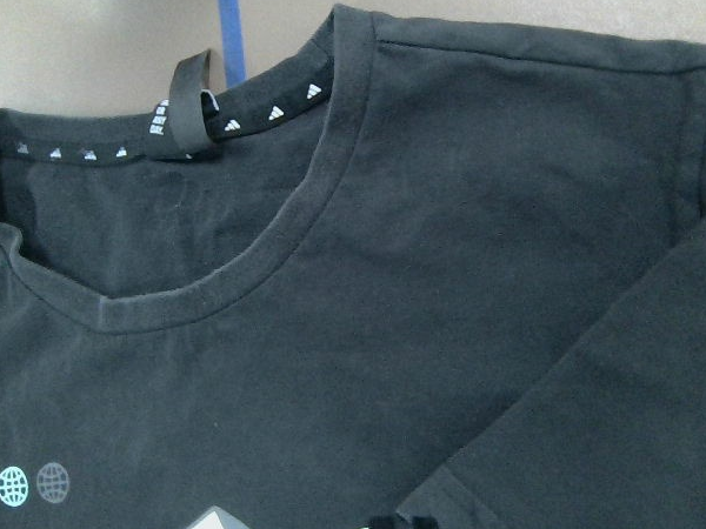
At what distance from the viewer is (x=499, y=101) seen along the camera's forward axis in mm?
204

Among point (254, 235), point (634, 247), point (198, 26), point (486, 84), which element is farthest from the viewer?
point (198, 26)

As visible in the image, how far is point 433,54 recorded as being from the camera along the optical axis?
210mm

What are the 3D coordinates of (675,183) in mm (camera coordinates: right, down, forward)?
(108, -27, 181)

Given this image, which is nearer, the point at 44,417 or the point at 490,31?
the point at 490,31

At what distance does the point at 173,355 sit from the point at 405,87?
14.6 cm

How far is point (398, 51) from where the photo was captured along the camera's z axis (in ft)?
0.695

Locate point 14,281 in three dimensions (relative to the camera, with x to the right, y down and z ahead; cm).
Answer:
(-16.1, 0.8, 25.9)

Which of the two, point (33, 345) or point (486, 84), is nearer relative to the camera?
point (486, 84)

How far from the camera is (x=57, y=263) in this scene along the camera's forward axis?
0.255 metres

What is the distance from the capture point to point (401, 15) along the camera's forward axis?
22.4cm

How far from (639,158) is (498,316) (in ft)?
0.242

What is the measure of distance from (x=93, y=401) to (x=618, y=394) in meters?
0.209

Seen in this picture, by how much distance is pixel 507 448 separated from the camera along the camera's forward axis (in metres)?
0.187

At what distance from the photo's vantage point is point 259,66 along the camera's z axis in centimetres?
24.1

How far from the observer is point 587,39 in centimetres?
20.1

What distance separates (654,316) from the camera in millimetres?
175

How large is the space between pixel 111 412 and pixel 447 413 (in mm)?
144

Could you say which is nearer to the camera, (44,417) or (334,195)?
(334,195)

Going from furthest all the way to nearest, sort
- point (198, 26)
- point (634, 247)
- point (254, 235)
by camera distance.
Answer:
point (198, 26) → point (254, 235) → point (634, 247)

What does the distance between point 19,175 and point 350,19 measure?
17.9 centimetres

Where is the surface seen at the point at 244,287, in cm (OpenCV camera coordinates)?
(-4.4, 0.9, 22.3)

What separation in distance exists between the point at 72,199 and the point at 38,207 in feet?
0.065
